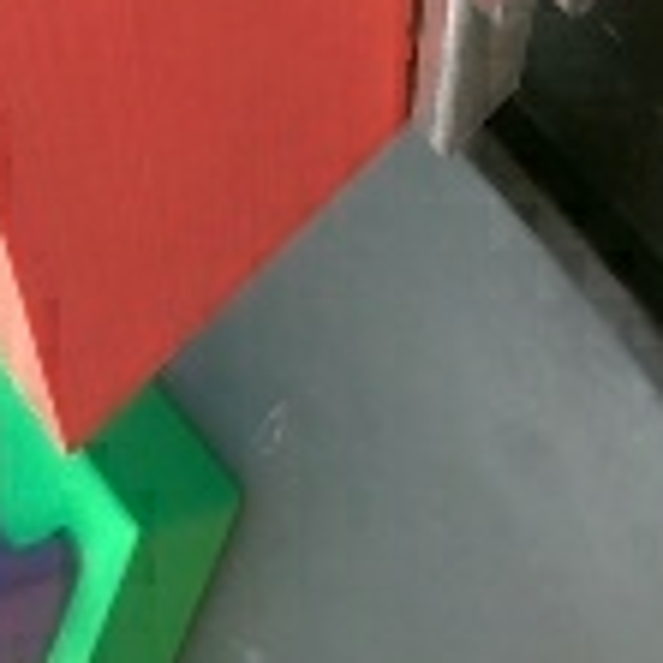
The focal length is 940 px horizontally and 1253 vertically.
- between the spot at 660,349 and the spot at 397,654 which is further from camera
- The spot at 397,654.
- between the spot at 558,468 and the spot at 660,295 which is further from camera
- The spot at 558,468.
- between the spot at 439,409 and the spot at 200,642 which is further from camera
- The spot at 200,642.
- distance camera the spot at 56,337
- Around 0.108 meters.
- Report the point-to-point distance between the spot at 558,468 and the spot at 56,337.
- Around 0.172 meters.
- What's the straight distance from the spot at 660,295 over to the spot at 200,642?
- Around 0.184 meters.
